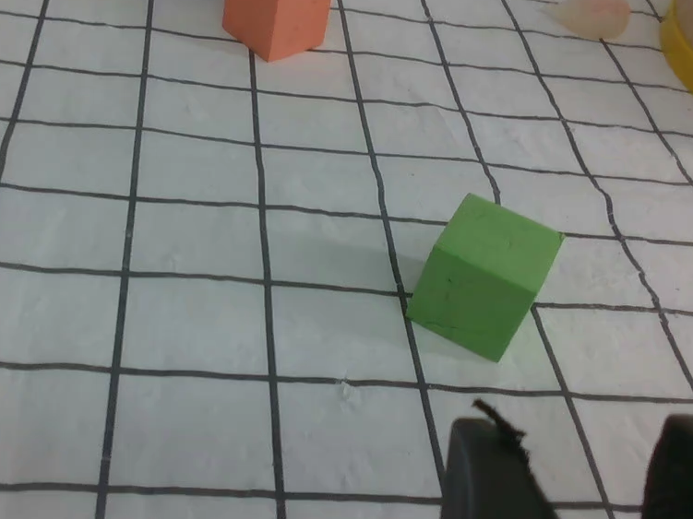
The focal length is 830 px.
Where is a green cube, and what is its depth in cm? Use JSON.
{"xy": [483, 276], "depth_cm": 26.5}
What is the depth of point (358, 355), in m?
0.282
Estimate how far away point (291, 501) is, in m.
0.238
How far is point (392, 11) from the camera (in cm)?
47.6
